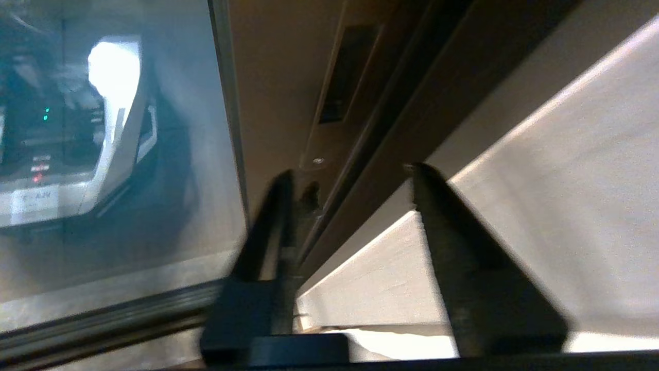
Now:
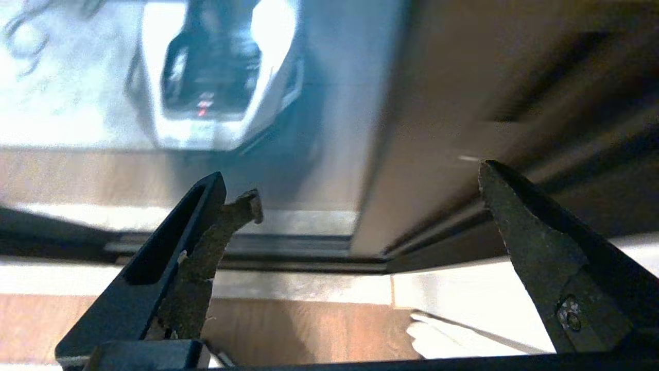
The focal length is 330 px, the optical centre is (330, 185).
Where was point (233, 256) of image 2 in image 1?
[112, 332]
